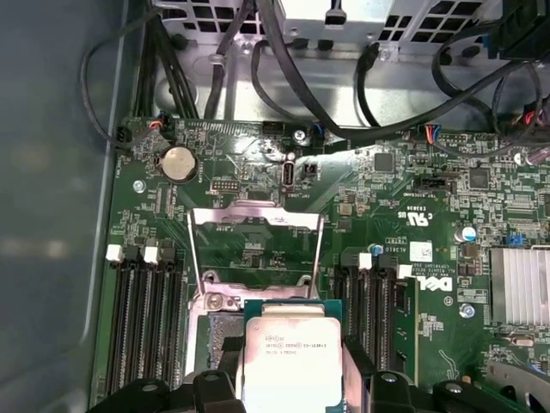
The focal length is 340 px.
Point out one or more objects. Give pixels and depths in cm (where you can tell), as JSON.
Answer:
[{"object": "green motherboard", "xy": [404, 216], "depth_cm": 20.2}, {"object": "cpu cover", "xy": [256, 210]}]

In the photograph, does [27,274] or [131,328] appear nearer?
[27,274]

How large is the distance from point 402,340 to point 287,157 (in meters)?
0.115

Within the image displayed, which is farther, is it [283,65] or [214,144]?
[214,144]

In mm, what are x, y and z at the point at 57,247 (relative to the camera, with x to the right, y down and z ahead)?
(-102, 18, 159)

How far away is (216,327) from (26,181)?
11.6cm

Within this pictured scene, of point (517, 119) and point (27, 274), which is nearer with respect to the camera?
point (27, 274)

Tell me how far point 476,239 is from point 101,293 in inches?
8.69

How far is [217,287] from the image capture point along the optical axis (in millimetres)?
192

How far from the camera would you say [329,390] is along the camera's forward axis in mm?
145

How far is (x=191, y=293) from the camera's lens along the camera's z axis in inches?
7.67

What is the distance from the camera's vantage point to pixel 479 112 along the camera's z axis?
22.4 centimetres

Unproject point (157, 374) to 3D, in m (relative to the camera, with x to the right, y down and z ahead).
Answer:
(-0.064, 0.092, 0.188)

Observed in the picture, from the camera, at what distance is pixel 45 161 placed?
5.83 inches

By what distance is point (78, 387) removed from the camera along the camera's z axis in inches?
7.13

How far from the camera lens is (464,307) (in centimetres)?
19.3

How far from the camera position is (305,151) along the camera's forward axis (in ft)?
0.682

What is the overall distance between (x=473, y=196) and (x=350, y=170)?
0.247 feet
